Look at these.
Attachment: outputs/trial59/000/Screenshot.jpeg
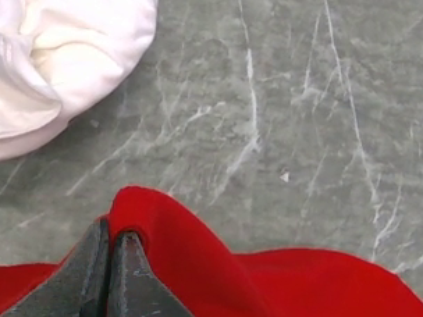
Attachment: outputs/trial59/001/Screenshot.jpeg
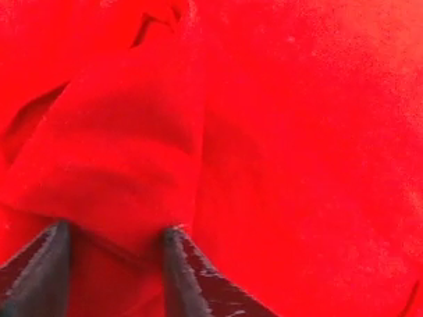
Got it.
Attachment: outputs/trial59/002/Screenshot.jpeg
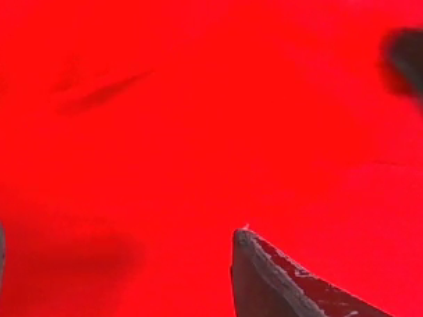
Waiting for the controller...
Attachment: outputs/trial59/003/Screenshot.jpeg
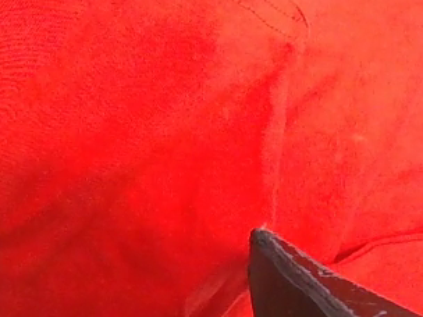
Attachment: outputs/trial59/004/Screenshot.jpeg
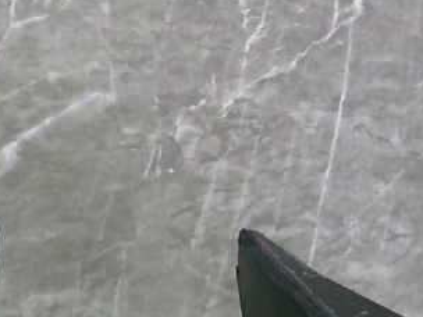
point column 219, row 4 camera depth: 47.5 centimetres
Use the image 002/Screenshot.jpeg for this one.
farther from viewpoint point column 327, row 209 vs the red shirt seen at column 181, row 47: point column 327, row 209
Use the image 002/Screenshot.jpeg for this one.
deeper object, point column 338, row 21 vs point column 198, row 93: point column 338, row 21
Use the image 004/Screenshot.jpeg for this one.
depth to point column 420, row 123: 56.9 centimetres
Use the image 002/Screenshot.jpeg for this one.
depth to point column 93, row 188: 22.8 centimetres
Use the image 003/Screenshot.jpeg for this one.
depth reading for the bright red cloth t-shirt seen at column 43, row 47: 14.6 centimetres
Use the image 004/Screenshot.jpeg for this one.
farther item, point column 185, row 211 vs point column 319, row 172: point column 319, row 172
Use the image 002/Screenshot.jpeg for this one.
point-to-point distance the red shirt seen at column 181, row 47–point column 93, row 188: 7.8 centimetres
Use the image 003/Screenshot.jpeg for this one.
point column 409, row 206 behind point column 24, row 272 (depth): 8.5 centimetres
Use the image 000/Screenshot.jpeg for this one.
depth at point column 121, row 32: 38.1 centimetres
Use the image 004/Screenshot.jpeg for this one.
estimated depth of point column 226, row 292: 41.0 centimetres
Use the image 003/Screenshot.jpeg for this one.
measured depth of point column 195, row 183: 17.3 centimetres
